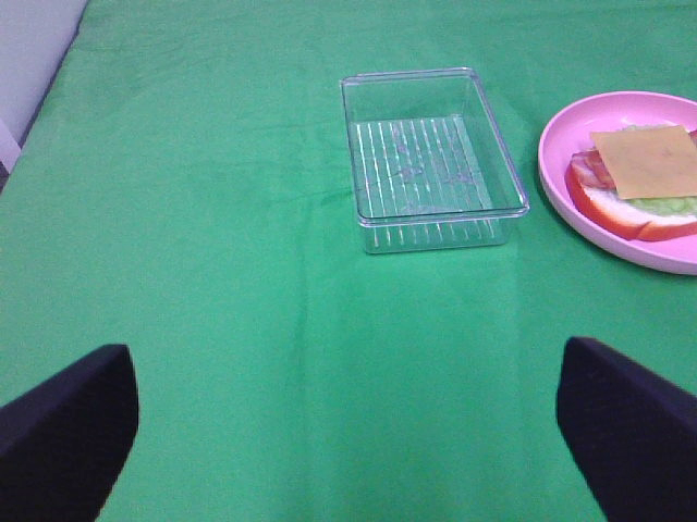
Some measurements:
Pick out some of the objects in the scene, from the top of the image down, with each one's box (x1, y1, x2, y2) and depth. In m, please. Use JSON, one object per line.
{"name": "clear plastic container", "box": [341, 67, 529, 253], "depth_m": 0.509}
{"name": "pink plate", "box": [538, 91, 697, 275], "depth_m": 0.516}
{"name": "green lettuce", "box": [626, 196, 697, 216], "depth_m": 0.440}

